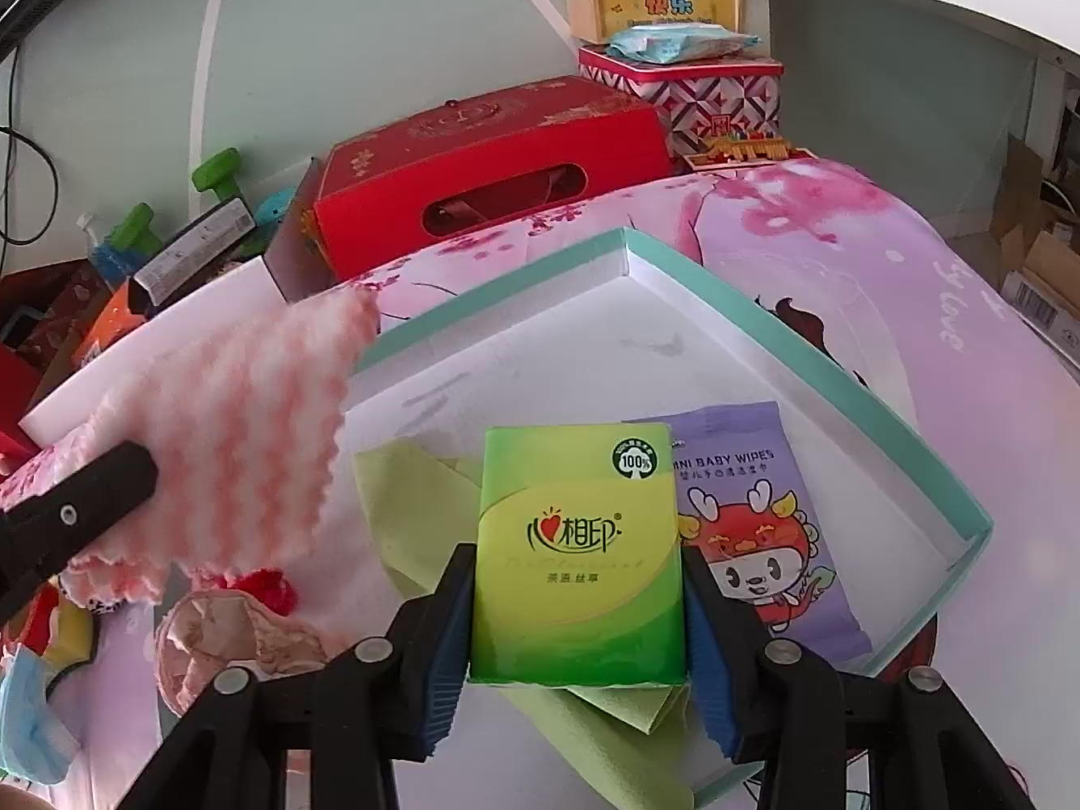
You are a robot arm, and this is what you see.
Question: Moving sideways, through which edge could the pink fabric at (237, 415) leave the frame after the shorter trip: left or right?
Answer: Left.

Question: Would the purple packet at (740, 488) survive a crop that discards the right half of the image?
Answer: No.

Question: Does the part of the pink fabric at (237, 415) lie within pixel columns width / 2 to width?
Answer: No.

